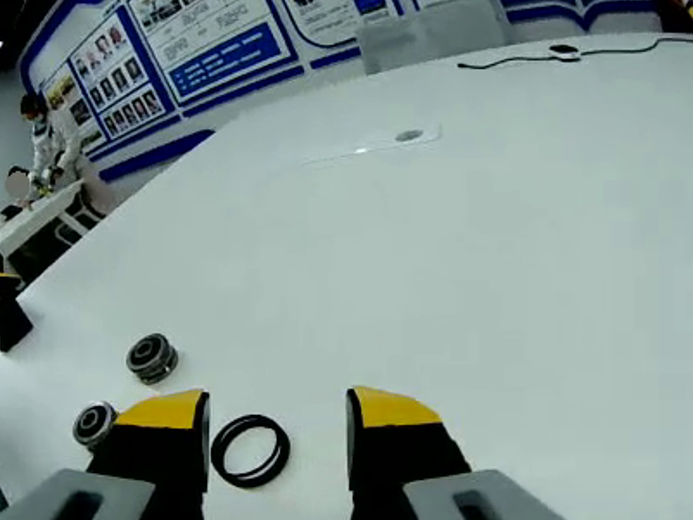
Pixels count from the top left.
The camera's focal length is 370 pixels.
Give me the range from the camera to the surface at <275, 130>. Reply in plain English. In this image, the depth of the surface at <275, 130> is roughly 78.8 centimeters.
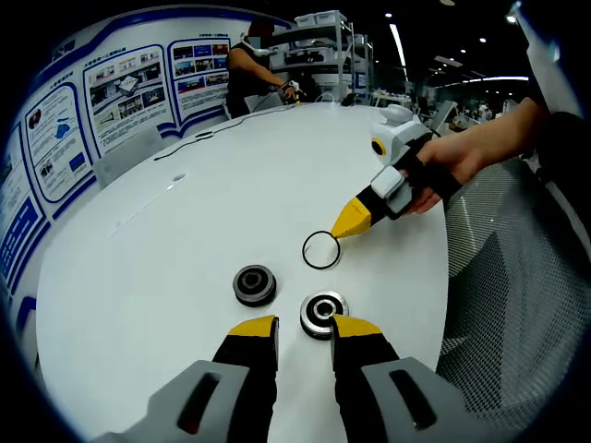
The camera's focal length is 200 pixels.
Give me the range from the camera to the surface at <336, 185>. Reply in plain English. In this image, the depth of the surface at <336, 185> is roughly 33.9 centimeters.
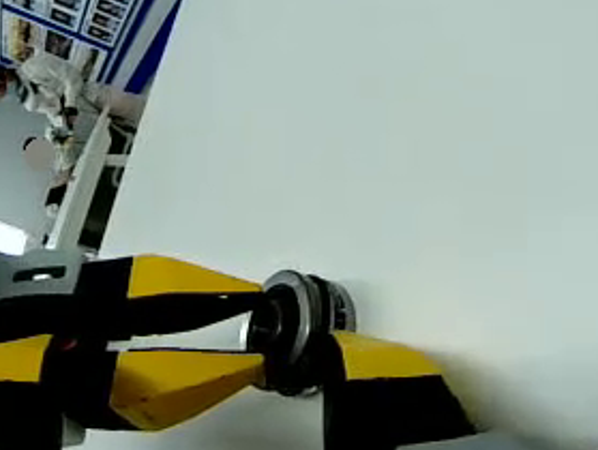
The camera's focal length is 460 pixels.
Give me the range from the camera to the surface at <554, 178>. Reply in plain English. In this image, the depth of the surface at <554, 178> is roughly 9.7 centimeters.
